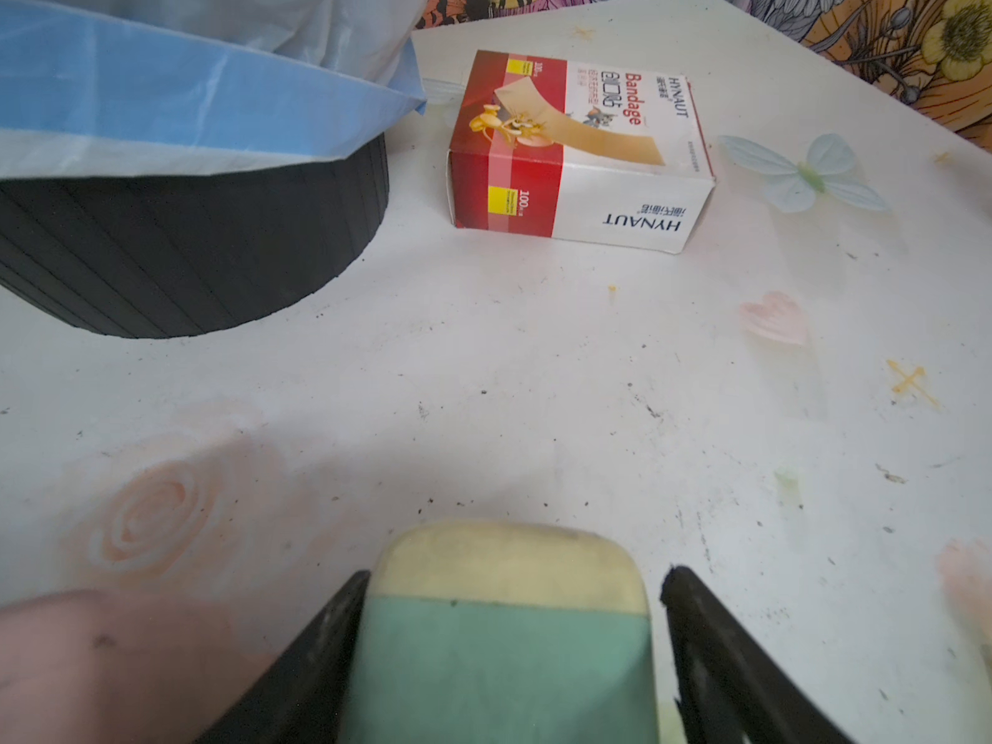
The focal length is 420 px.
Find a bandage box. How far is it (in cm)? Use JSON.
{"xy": [579, 146], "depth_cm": 21.4}
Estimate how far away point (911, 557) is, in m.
0.16
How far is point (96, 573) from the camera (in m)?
0.14
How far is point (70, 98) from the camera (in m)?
0.10
